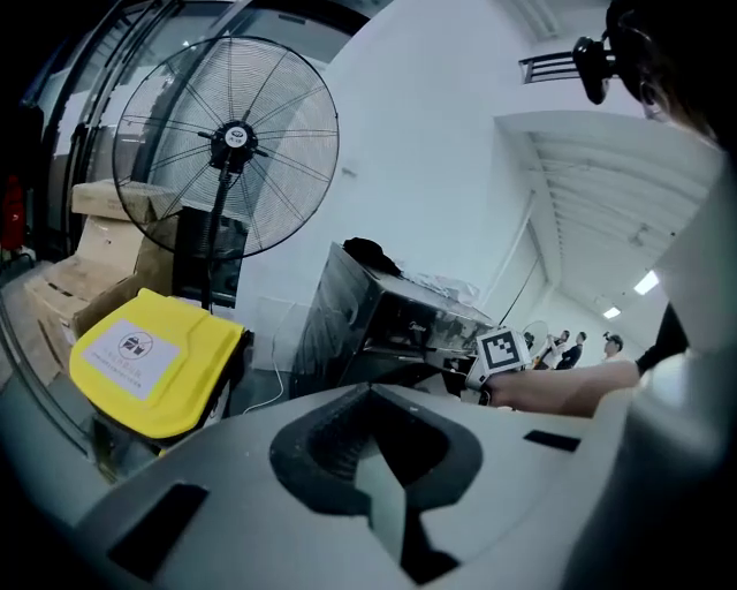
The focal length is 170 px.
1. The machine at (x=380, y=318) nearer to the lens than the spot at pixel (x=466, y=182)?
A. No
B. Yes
B
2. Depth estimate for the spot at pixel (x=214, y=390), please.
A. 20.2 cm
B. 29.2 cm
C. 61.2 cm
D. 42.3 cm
B
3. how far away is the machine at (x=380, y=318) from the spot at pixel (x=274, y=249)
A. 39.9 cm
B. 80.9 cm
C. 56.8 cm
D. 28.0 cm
B
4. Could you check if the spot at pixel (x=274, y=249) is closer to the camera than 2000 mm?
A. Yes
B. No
A
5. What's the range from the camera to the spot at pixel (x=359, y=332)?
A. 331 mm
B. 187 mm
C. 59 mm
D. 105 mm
A
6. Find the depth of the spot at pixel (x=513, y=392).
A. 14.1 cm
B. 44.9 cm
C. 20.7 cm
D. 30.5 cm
C
